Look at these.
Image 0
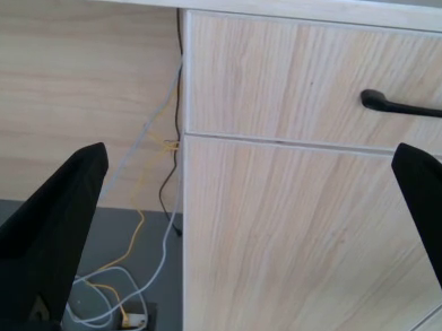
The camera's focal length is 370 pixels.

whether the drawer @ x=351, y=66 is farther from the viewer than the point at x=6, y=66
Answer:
No.
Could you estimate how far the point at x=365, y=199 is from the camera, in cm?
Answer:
Approximately 43.1 centimetres.
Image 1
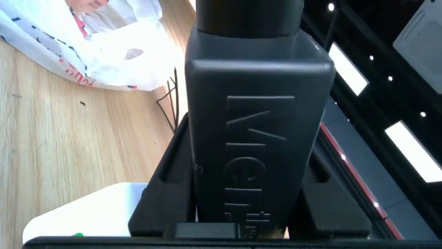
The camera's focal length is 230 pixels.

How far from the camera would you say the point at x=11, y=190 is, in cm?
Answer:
Approximately 12.6 centimetres.
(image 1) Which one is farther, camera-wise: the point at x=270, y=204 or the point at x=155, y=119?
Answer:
The point at x=155, y=119.
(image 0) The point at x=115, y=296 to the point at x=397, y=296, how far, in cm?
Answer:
Approximately 80.2 centimetres.
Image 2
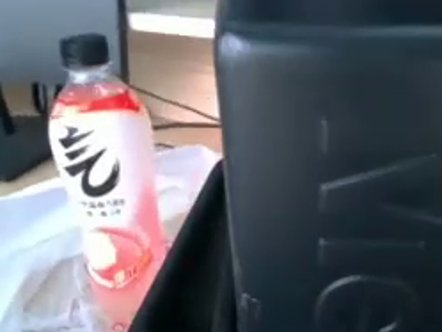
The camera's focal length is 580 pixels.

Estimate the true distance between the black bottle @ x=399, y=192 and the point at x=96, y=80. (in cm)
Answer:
Approximately 36.2 centimetres.
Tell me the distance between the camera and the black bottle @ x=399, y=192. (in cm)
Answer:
Approximately 5.8 centimetres.
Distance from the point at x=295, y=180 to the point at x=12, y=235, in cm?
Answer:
Approximately 46.3 centimetres.
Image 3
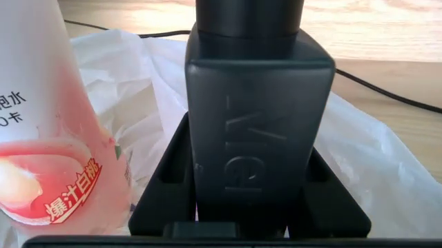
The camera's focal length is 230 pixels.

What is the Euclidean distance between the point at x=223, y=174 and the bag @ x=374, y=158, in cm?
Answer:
Approximately 17.9 centimetres.
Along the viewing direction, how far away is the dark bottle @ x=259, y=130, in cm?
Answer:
Approximately 6.2 centimetres.
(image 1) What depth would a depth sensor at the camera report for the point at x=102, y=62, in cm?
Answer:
Approximately 20.2 centimetres.
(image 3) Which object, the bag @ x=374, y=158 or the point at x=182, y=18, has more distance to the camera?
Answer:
The point at x=182, y=18.
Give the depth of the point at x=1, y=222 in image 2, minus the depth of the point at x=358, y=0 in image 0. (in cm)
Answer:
20.3 centimetres.
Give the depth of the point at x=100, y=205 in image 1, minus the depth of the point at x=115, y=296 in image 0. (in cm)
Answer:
-100.7 centimetres.
